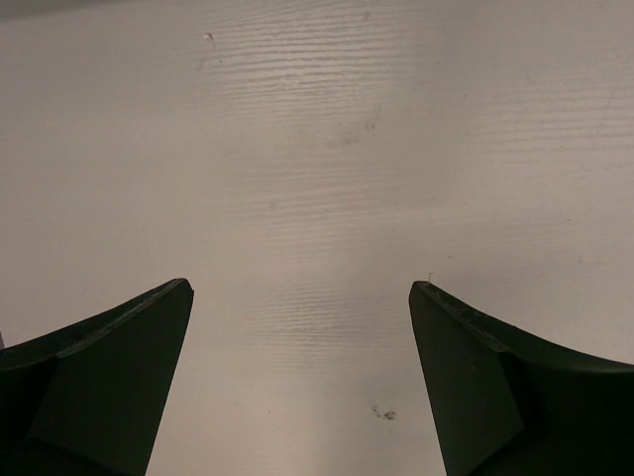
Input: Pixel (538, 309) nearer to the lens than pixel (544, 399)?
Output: no
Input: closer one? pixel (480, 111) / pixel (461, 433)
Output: pixel (461, 433)
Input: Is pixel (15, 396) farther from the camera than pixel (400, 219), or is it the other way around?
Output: pixel (400, 219)
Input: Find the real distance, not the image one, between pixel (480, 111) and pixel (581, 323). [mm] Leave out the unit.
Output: 145
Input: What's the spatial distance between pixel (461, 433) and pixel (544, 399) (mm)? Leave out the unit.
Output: 42
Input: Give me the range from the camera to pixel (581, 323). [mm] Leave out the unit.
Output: 238
